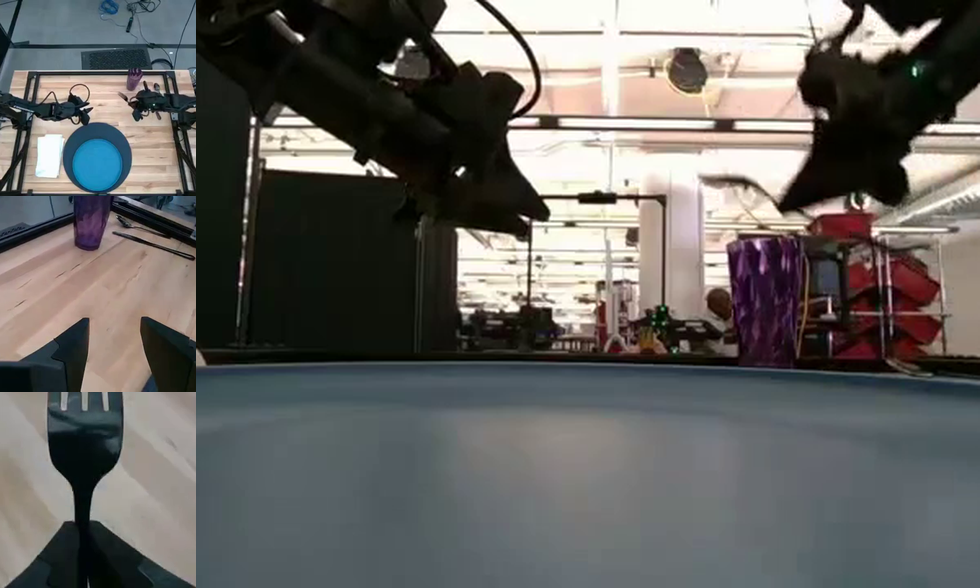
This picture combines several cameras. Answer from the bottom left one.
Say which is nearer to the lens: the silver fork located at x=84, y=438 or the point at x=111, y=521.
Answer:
the silver fork located at x=84, y=438
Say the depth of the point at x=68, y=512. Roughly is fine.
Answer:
about 28 centimeters
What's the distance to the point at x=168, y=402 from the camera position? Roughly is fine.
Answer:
about 35 centimeters
